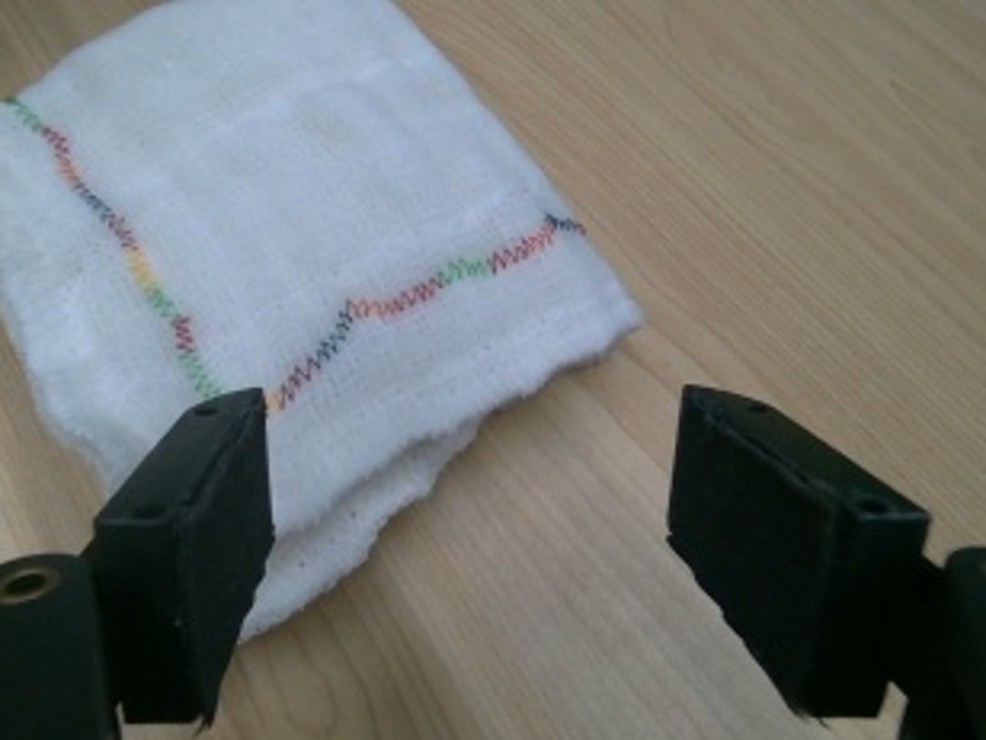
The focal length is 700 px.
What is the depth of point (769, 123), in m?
0.246
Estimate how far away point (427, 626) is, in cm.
14.8
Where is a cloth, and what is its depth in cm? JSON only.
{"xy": [280, 254], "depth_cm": 15.6}
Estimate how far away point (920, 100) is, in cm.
26.7
